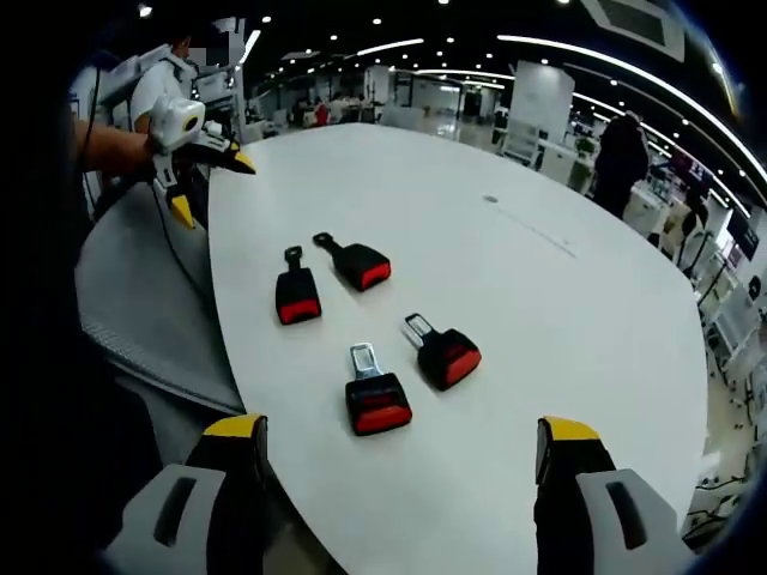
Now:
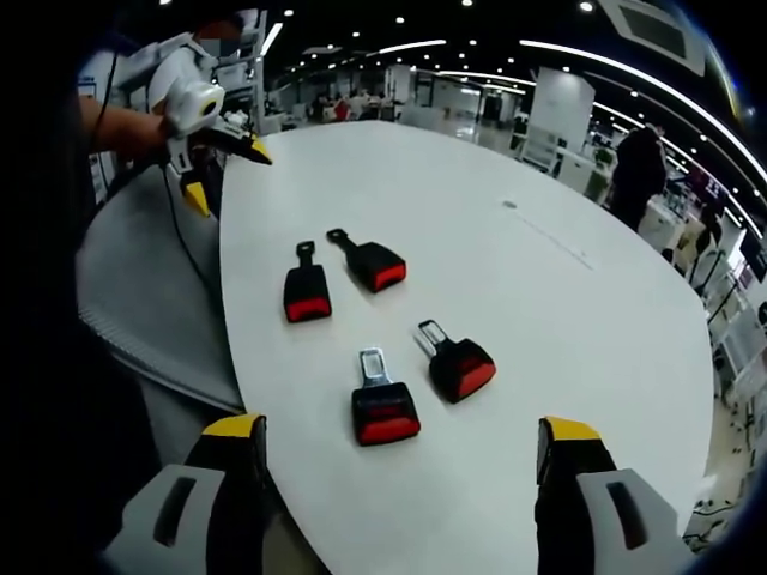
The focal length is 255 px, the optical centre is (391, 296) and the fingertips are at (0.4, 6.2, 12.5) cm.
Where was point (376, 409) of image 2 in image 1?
[369, 399]
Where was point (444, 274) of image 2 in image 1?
[428, 270]
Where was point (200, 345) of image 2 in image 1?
[197, 351]
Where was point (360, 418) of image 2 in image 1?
[354, 409]
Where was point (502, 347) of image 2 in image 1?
[489, 336]
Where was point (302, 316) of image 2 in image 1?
[294, 318]
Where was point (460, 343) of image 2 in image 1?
[446, 333]
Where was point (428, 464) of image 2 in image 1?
[422, 451]
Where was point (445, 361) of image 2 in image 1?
[432, 351]
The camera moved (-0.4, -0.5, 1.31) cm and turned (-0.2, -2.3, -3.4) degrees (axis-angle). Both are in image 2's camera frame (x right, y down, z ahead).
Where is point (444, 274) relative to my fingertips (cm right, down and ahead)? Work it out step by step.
In image 1: (428, 270)
Lens distortion: small
Corrected for the turn = (428, 270) rotated by (0.2, 2.3, 3.4) degrees = (440, 271)
Shift in x = 440 - 444 = -4 px, too small to triangulate
Estimated depth ≈ 34.6 cm
Right of the camera = (x - centre x) × depth / focal length = (444 - 391) × 34.6 / 255 = 7.2 cm
Down from the camera = (y - centre y) × depth / focal length = (274 - 296) × 34.6 / 255 = -3.0 cm
From the fingertips = (right, down, depth) - fingertips = (7.2, -3.0, 34.6) - (0.4, 6.2, 12.5) = (6.8, -9.2, 22.1) cm
Between the fingers? no
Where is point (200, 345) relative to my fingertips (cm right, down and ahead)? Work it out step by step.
In image 1: (197, 351)
Lens distortion: too large to triangulate
Estimated depth ≈ 22.0 cm
Right of the camera ≈ -21.1 cm
Down from the camera ≈ 5.4 cm
From the fingertips = (right, down, depth) - fingertips = (-21.1, 5.4, 22.0) - (0.4, 6.2, 12.5) = (-21.5, -0.8, 9.5) cm
Between the fingers? no
